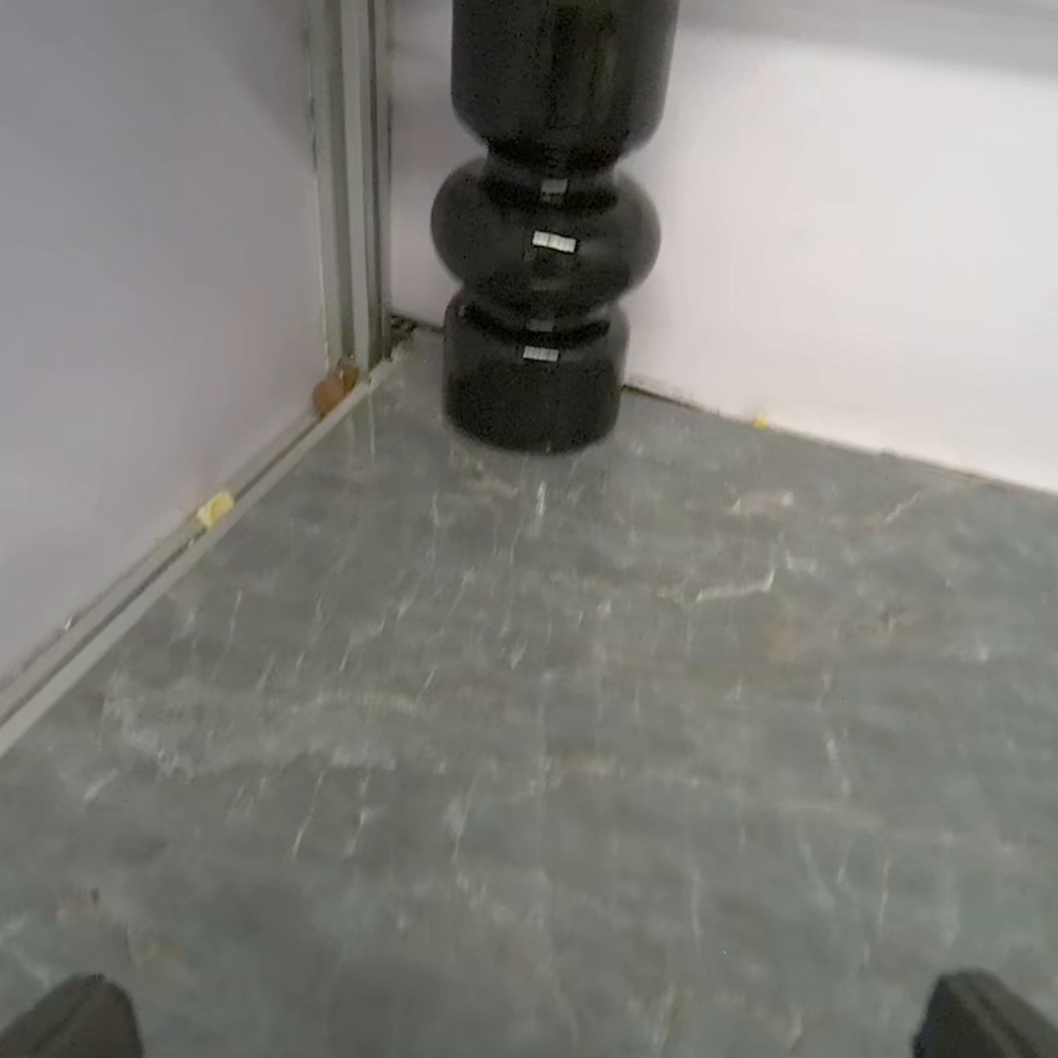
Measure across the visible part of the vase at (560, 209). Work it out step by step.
Actual size ≈ 9.6 cm
Edges: (436, 199), (657, 217)
Size in the image = √((657 - 436)² + (217 - 199)²) = 222 px
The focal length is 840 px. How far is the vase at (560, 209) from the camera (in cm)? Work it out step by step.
Depth = focal length × actual size / size in the image = 840 × 9.6 / 222 = 36.3 cm
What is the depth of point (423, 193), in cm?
47.5
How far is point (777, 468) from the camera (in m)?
0.408
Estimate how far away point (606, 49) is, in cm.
30.9
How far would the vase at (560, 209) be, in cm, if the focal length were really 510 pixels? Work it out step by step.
Depth = focal length × actual size / size in the image = 510 × 9.6 / 222 = 22.1 cm
